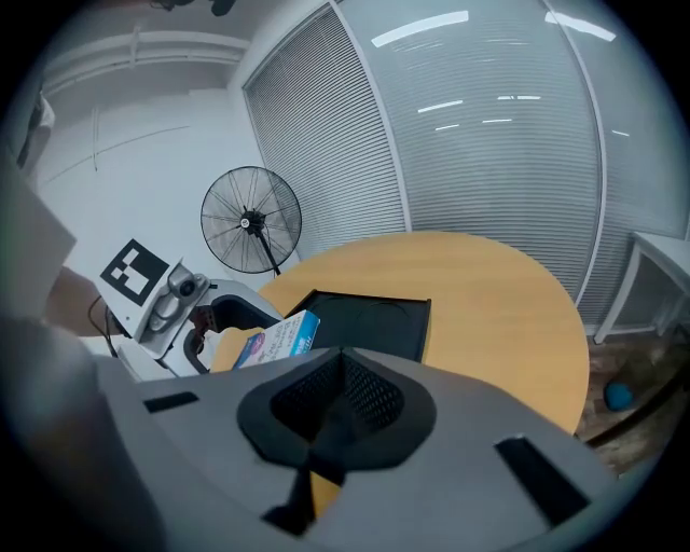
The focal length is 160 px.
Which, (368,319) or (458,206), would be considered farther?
(458,206)

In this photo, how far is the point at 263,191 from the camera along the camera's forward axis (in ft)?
3.26

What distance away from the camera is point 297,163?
1.06 m

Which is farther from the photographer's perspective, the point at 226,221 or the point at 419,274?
the point at 226,221

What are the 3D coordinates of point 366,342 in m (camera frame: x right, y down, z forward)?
(0.032, 0.101, 0.221)

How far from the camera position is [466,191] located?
629 millimetres

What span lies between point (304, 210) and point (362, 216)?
525 mm

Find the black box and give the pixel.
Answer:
(366, 322)

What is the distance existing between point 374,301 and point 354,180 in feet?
2.90

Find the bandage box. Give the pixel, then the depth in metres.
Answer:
[274, 339], 0.160 metres

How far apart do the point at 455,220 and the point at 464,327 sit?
69.3 centimetres

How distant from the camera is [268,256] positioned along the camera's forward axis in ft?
3.96

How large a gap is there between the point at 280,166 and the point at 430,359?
4.977ft

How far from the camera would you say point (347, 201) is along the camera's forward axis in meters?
1.02

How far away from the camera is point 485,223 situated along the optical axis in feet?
2.11

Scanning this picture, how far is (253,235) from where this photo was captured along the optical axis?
111.7 cm

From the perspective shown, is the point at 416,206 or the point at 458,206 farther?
the point at 416,206

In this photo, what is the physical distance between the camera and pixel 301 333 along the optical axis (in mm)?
140

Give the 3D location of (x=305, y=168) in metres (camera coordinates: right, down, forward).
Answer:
(-0.276, -0.747, 1.050)
